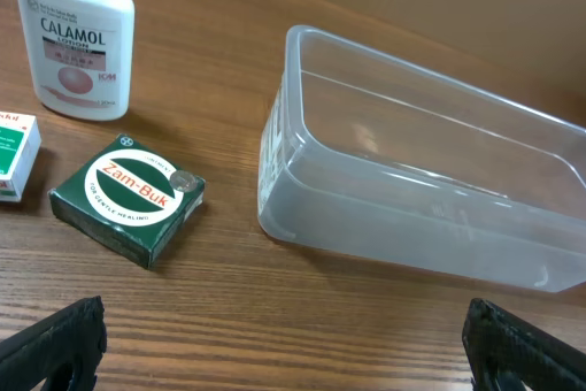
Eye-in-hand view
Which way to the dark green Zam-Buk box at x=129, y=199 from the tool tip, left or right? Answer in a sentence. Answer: The lateral correction needed for the dark green Zam-Buk box at x=129, y=199 is to the left.
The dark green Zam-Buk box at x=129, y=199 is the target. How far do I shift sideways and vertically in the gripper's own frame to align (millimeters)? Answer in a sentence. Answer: The in-plane displacement from the gripper axis to the dark green Zam-Buk box at x=129, y=199 amounts to 91 mm left and 31 mm down.
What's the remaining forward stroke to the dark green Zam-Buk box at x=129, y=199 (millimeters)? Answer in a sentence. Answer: The approach depth from the fingertips to the dark green Zam-Buk box at x=129, y=199 is about 119 mm.
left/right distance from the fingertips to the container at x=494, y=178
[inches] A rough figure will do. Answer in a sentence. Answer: The lateral move that lines the hand up with the container at x=494, y=178 is 9 in right.
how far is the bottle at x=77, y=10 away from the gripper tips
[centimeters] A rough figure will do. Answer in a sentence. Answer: Measured from the fingertips, the bottle at x=77, y=10 is 21 cm away.
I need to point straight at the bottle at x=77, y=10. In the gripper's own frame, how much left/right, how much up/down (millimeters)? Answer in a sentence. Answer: In the gripper's own frame, pointing the fingers straight at the bottle at x=77, y=10 calls for a shift of 117 mm left and 68 mm up.
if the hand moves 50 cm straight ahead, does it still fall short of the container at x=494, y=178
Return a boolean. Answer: false
